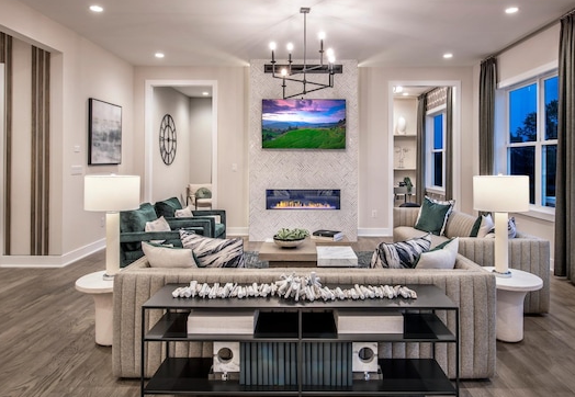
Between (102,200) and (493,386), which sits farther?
(102,200)

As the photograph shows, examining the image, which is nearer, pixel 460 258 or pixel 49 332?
pixel 460 258

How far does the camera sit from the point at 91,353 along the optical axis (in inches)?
117

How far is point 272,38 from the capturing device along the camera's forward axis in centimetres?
584

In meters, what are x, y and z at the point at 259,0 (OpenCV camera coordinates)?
(-0.27, -1.91, 4.49)

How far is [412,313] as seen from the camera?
244 cm

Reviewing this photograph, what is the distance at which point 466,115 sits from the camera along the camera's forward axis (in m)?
7.43

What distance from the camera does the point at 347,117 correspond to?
7145 mm

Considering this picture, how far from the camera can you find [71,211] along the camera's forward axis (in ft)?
18.7

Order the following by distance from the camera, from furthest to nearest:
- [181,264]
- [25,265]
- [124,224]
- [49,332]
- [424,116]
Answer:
[424,116]
[25,265]
[124,224]
[49,332]
[181,264]

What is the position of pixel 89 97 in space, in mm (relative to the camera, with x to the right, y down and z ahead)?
(-2550, -1308, 6091)

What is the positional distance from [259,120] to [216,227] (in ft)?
7.20

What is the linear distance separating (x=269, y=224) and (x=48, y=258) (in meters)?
3.05

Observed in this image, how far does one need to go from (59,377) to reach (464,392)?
2216 millimetres

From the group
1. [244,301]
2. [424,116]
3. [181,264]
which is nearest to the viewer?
[244,301]

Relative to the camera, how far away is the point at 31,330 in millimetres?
3392

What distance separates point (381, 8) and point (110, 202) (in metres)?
3.31

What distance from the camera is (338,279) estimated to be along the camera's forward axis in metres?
2.39

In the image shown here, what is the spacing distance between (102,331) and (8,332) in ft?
2.69

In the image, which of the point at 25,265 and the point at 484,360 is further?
the point at 25,265

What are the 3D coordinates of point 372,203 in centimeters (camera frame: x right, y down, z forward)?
(139, 8, 749)

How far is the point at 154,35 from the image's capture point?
5779mm

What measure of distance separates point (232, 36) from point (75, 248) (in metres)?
3.26
